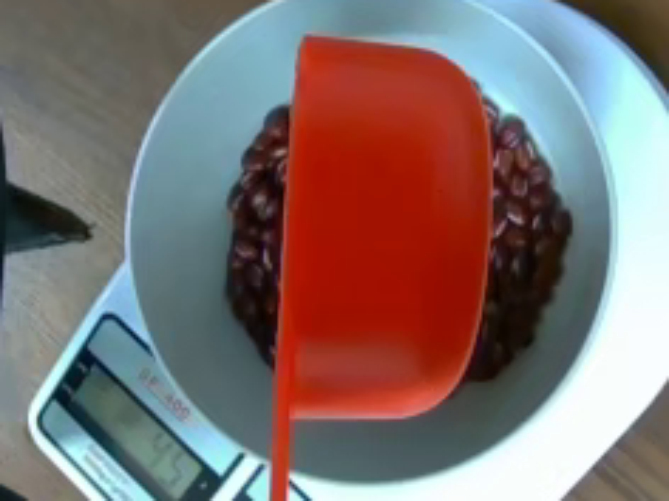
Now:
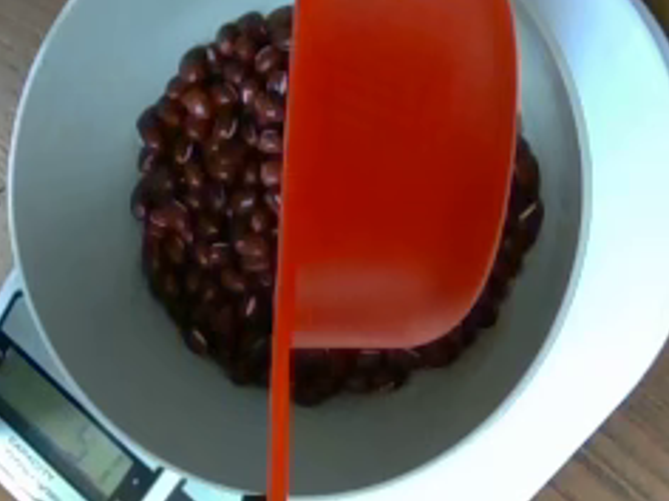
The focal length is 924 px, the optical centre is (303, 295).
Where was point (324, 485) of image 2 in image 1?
[375, 475]
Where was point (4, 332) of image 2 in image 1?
[89, 350]
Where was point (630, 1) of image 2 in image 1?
[648, 79]
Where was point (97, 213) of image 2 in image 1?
[193, 244]
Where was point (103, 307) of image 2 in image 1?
[197, 323]
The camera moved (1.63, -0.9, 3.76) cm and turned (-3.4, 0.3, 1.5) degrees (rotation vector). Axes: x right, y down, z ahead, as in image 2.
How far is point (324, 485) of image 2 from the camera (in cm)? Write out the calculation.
Match in image 1: (375, 475)
Lens distortion: small
Corrected for the turn = (375, 475) rotated by (3.4, -0.3, -1.5) degrees = (373, 417)
Disparity in y = 417 - 485 = -68 px
Pixels from centre = 417 - 295 = 122 px
Depth = (focal length * move down - pixels from centre * move ahead) / disparity = (924 * (-0.9) - 122 * 3.76) / (-68) = (-831.6 - 458.72) / (-68) = -1290.32 / (-68) = 19.0 cm
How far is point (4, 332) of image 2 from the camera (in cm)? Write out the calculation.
Match in image 1: (89, 350)
Lens distortion: small
Corrected for the turn = (89, 350) rotated by (3.4, -0.3, -1.5) degrees = (85, 301)
Disparity in x = 85 - 4 = 81 px
Pixels from centre = 85 - 303 = -218 px
Depth = (focal length * move right - pixels from centre * move ahead) / disparity = (924 * 1.63 - (-218) * 3.76) / 81 = (1506.12 - (-819.68)) / 81 = 2325.8 / 81 = 28.7 cm
